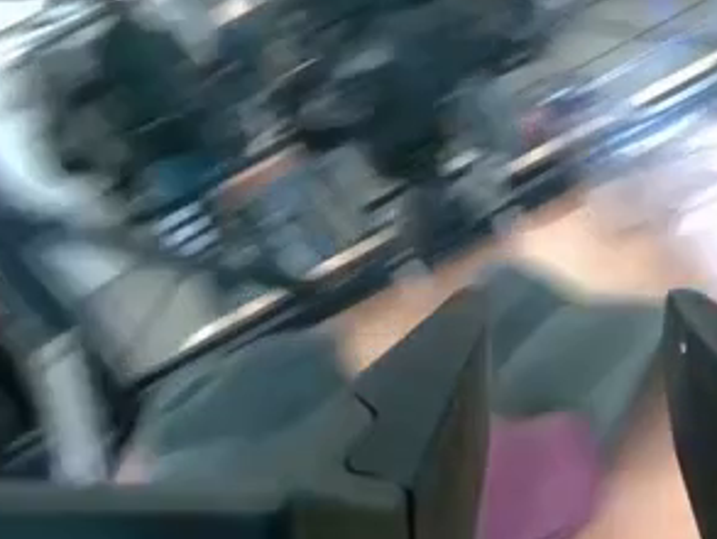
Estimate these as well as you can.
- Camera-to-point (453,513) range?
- approx. 7.7cm
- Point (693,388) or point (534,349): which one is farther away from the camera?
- point (534,349)
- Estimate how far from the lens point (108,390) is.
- approx. 85.1cm
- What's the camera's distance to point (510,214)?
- approx. 75.1cm
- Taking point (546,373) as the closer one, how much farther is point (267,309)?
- approx. 43.4cm
